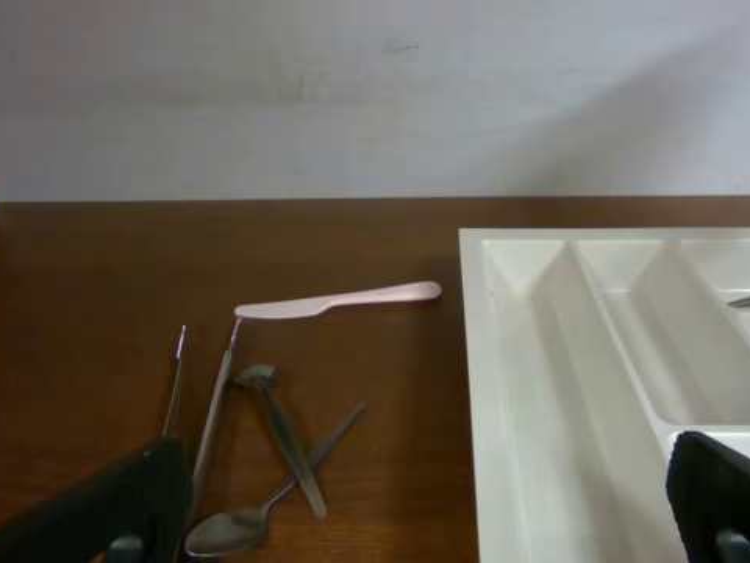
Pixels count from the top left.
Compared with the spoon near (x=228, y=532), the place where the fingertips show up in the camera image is higher.
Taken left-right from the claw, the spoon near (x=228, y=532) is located 10.5cm left.
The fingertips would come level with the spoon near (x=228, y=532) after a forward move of 10.5cm.
